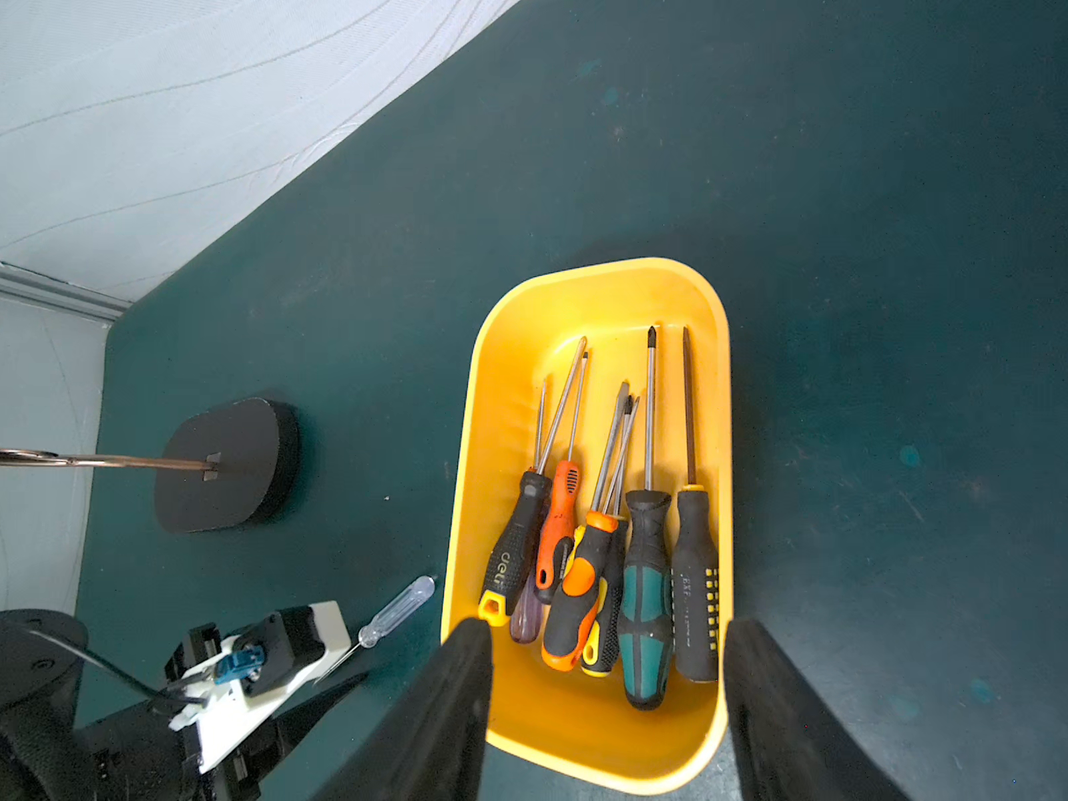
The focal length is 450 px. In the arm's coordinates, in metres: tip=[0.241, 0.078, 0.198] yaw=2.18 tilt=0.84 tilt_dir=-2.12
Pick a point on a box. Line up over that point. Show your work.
Box: at (497, 388)
Spot straight below the gripper: (715, 592)
Offset right in the picture ≈ -0.145 m
Offset up in the picture ≈ 0.116 m
Picture right, in the arm's axes = (cos(yaw), sin(yaw)) = (cos(2.18), sin(2.18)) = (-0.572, 0.820)
Picture up, in the arm's axes = (-sin(yaw), cos(yaw)) = (-0.820, -0.572)
Move = offset right × picture right + offset up × picture up = -0.145 × (-0.572, 0.820) + 0.116 × (-0.820, -0.572) = (-0.012, -0.185) m
Goal = tip + move = (0.241, 0.078) + (-0.012, -0.185) = (0.229, -0.107) m
Length of the move = √((-0.012)² + (-0.185)²) = 0.185 m
Lined up before moving (within 0.02 m)? 0.185 ≥ 0.02, so no
